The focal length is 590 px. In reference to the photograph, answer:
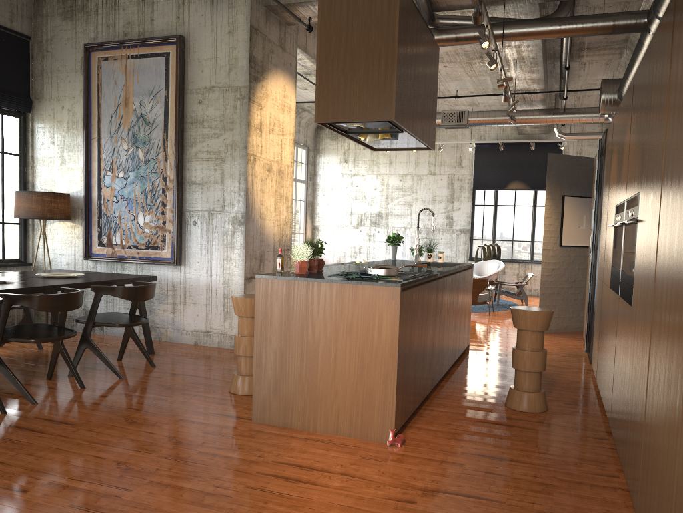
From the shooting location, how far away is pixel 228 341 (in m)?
8.09

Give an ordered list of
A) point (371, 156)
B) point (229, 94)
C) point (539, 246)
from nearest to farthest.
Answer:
1. point (229, 94)
2. point (539, 246)
3. point (371, 156)

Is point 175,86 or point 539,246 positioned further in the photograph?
point 539,246

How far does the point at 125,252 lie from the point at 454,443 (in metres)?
5.79

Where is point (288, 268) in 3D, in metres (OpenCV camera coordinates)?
(-0.83, -0.12, 9.27)

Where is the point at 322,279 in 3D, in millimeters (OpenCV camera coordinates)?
(-152, 32, 4739)

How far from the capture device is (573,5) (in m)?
8.36

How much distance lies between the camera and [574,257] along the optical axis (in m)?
10.5

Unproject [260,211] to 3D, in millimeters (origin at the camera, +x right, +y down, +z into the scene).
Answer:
(-1135, -898, 8280)

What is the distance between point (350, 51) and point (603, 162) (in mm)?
4211

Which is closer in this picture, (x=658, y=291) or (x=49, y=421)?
(x=658, y=291)

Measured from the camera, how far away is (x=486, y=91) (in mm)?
14762

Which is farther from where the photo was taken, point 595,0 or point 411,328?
point 595,0

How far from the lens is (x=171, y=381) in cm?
629

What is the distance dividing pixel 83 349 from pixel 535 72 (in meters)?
8.90

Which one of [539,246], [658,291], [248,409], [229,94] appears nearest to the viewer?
[658,291]

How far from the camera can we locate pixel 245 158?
785 centimetres

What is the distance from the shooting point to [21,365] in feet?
22.2

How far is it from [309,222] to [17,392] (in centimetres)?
1422

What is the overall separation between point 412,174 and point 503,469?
14.9 meters

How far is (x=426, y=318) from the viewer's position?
5.56 meters

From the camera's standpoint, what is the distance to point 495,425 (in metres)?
5.19

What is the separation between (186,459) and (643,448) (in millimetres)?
2940
